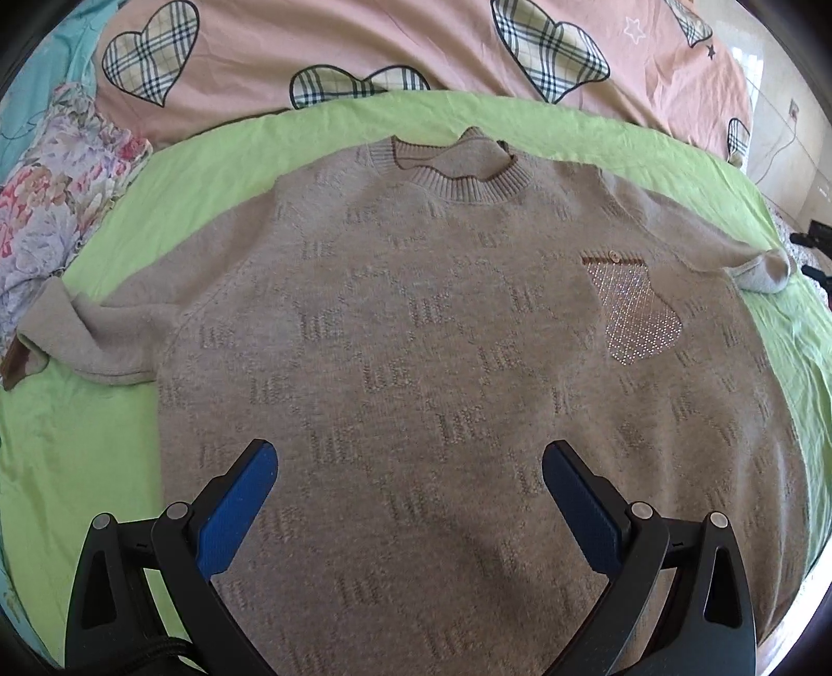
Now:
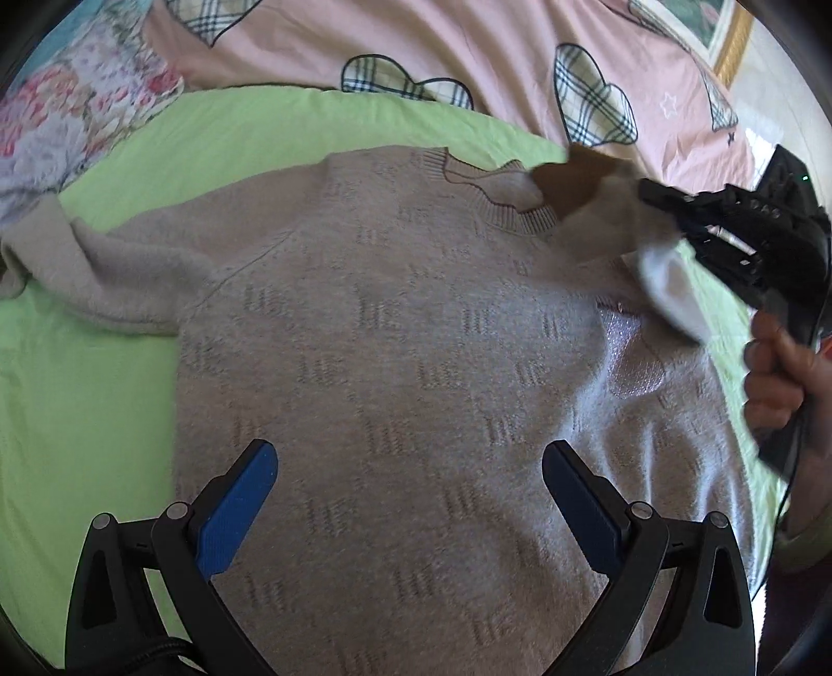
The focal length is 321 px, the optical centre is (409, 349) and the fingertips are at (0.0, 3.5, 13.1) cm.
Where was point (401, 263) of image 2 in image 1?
[341, 269]
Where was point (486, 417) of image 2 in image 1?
[439, 413]
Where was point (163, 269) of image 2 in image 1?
[142, 325]
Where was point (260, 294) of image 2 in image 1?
[210, 331]
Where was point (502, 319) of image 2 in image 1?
[458, 301]
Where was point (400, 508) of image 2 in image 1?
[342, 516]
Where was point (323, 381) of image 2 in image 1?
[269, 400]
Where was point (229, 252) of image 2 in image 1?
[194, 296]
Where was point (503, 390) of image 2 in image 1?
[461, 381]
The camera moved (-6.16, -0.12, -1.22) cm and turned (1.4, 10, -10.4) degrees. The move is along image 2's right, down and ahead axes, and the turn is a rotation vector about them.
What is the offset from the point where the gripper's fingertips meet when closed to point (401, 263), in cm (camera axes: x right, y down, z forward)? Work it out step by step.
In image 1: (341, 269)
Lens distortion: small
Without the rotation = (341, 269) rotated by (-1.4, -10, 10.4) degrees = (297, 257)
Shift in x = 297 - 401 = -104 px
Pixels from centre = 297 - 409 = -112 px
Depth = (focal length · move right - pixels from centre · move ahead) / shift = (321 · (-6.16) - (-112) · (-1.22)) / (-104) = (-1977.36 - 136.64) / (-104) = -2114 / (-104) = 20.3 cm
Right of the camera = (x - centre x) · depth / focal length = (401 - 409) · 20.3 / 321 = -0.5 cm
Down from the camera = (y - centre y) · depth / focal length = (263 - 349) · 20.3 / 321 = -5.4 cm
From the fingertips = (right, down, depth) - fingertips = (-0.5, -5.4, 20.3) - (0.0, 3.5, 13.1) = (-0.5, -8.9, 7.2) cm
If I closed now, would that point be between the fingertips? no
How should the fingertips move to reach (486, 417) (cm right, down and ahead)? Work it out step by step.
In image 1: (439, 413)
Lens distortion: small
Without the rotation = (439, 413) rotated by (-1.4, -10, 10.4) degrees = (370, 421)
Shift in x = 370 - 486 = -116 px
Pixels from centre = 370 - 409 = -39 px
Depth = (focal length · move right - pixels from centre · move ahead) / shift = (321 · (-6.16) - (-39) · (-1.22)) / (-116) = (-1977.36 - 47.58) / (-116) = -2024.94 / (-116) = 17.5 cm
Right of the camera ≈ 4.4 cm
Down from the camera ≈ 3.8 cm
From the fingertips = (right, down, depth) - fingertips = (4.4, 3.8, 17.5) - (0.0, 3.5, 13.1) = (4.4, 0.3, 4.4) cm
If I closed now, would that point be between the fingertips? no
